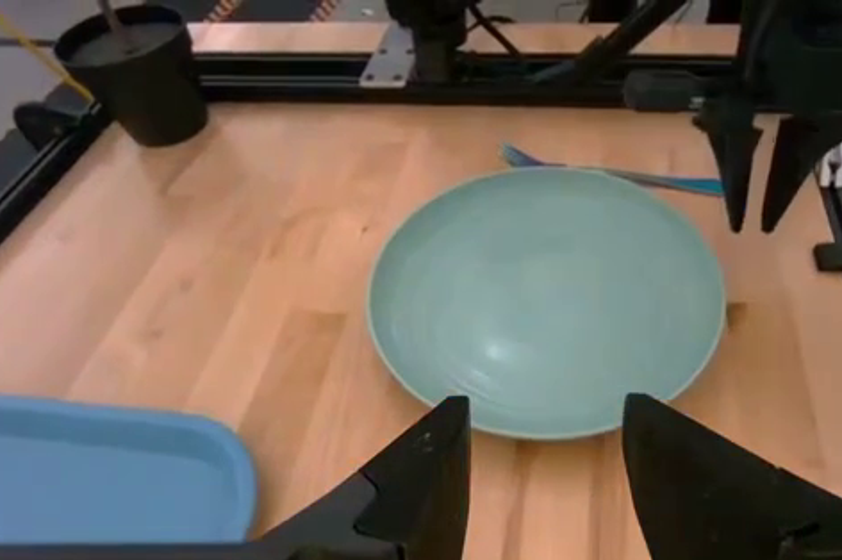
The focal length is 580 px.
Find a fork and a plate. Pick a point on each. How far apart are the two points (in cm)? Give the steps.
Fork: pixel (700, 186), depth ~ 49.9 cm
Plate: pixel (546, 302), depth ~ 43.2 cm
Offset in the image plane ~ 17.3 cm
Depth offset = 49.9 - 43.2 = 6.7 cm
Straight-line distance = sqrt(offset in the image plane**2 + depth offset**2) = sqrt(17.3**2 + 6.7**2) = 18.6 cm
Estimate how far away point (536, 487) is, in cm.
34.8
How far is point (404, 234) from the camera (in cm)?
44.2
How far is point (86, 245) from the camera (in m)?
0.51
